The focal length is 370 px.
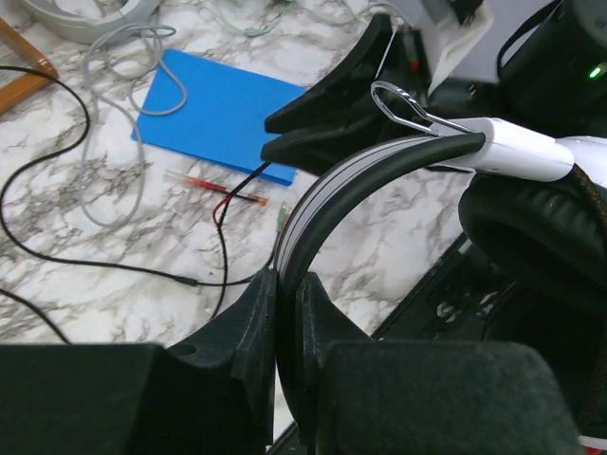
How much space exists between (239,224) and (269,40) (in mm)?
323

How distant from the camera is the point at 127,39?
1.750 feet

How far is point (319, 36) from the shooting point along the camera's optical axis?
0.645 meters

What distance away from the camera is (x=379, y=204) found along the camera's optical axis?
593mm

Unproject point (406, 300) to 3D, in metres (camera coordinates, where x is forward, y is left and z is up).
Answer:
(0.562, -0.151, -0.103)

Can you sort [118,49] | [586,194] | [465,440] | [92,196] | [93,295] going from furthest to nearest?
[118,49]
[92,196]
[93,295]
[586,194]
[465,440]

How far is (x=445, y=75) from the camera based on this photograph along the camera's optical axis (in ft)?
0.727

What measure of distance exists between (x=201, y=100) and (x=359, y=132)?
0.362 metres

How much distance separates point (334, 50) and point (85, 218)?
0.480 m

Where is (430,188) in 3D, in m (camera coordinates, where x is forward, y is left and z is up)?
(0.633, -0.210, 0.075)

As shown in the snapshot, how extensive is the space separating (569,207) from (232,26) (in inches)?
23.60

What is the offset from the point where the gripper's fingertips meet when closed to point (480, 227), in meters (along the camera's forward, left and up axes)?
(0.022, -0.087, 0.021)

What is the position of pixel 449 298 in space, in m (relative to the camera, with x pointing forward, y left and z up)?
(0.576, -0.221, -0.103)

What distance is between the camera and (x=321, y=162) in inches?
11.12

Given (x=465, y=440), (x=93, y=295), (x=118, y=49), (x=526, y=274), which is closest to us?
(x=465, y=440)

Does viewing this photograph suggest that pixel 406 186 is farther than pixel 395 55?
Yes

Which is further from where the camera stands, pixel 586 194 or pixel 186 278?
pixel 186 278

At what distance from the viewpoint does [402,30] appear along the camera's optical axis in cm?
23.8

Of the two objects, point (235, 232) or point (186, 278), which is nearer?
point (186, 278)

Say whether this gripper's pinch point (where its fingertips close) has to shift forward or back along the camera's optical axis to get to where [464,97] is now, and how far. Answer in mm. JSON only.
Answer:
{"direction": "forward", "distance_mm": 98}

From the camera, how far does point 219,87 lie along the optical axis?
1.800 feet

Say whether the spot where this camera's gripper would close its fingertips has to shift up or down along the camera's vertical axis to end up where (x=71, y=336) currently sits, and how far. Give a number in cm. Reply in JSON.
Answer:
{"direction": "down", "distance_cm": 10.0}

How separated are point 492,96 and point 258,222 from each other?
1.125ft

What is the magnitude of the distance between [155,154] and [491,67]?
61.4 centimetres

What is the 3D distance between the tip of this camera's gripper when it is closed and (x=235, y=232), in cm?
37.2

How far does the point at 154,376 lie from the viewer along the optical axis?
1.26 inches

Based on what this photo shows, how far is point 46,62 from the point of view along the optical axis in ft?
1.496
